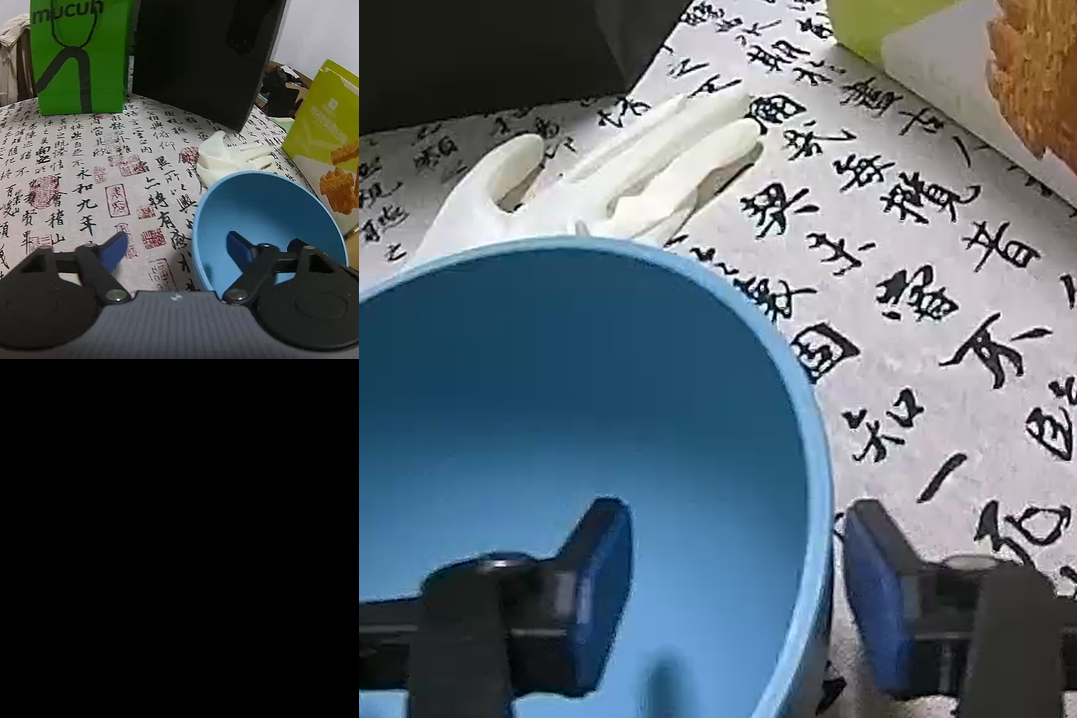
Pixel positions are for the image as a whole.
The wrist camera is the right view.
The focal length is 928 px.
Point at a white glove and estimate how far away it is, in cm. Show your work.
Location: (613, 171)
Edge pixels: (427, 231), (759, 149)
Span in pixels = sqrt((759 - 427)^2 + (231 - 149)^2) = 342 px
True span: about 12.2 cm
Distance from the camera = focal length * true span / span in pixels = 928 * 12.2 / 342 = 33.1 cm
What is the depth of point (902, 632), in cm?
9.4
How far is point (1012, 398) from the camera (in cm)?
21.7
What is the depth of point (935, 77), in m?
0.296
